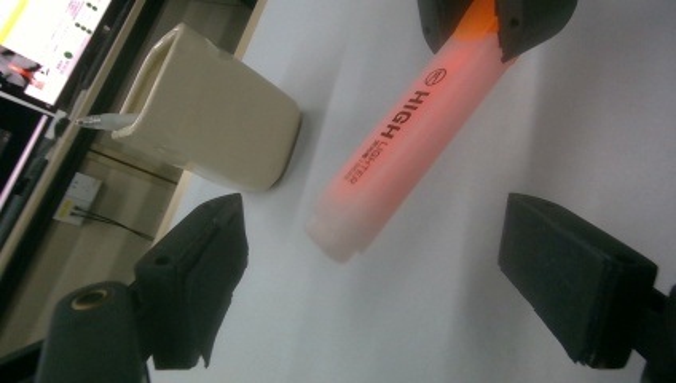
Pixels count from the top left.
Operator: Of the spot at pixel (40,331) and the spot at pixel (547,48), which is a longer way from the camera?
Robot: the spot at pixel (40,331)
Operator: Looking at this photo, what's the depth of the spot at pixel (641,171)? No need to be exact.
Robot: 5 inches
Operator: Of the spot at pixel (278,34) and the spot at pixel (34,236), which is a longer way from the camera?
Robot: the spot at pixel (34,236)
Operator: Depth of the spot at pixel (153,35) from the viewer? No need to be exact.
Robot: 60 inches
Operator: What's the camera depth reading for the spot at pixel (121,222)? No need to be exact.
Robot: 52 inches
